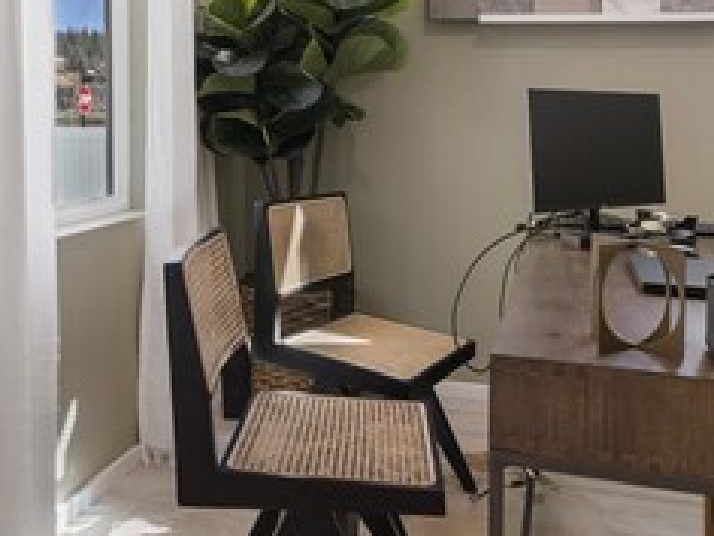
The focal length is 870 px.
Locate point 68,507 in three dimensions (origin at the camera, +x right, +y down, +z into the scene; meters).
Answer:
(-0.83, 0.66, 2.53)

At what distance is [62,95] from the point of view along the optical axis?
2.53 metres

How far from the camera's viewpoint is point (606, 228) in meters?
2.68

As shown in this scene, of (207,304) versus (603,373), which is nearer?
(603,373)

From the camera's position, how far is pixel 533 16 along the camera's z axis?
3299mm

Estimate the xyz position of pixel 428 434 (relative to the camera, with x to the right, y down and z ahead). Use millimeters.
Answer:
(144, 339, 1920)

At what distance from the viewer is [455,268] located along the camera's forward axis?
358 centimetres

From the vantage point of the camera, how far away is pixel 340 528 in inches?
71.4

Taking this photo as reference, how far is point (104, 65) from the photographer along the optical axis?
2.83 m

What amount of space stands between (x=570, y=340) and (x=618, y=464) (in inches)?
8.4

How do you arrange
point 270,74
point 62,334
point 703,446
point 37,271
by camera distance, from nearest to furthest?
point 703,446 < point 37,271 < point 62,334 < point 270,74

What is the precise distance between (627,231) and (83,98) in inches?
67.8

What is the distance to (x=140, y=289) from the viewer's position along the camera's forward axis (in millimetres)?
2879

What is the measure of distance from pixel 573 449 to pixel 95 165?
1.97 m

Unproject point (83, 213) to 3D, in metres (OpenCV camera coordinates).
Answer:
(-0.87, -0.18, 2.70)

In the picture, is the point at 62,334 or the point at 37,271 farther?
the point at 62,334

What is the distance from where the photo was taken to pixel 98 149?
2.81 meters

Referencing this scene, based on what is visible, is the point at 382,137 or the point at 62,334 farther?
the point at 382,137

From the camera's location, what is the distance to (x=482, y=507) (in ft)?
8.96

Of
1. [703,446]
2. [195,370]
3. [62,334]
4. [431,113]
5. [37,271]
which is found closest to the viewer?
[703,446]

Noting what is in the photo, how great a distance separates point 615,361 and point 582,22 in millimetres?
2305

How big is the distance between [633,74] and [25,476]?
8.41 feet

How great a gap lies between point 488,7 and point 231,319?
1918 millimetres
